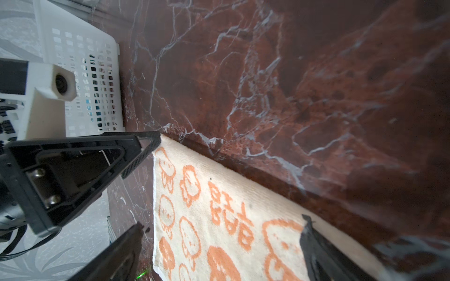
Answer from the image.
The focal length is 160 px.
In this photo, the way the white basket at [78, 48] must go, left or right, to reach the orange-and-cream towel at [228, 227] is right.
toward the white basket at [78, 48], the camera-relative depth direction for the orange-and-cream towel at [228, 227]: farther
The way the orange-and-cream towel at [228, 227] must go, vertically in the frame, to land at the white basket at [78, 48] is up.
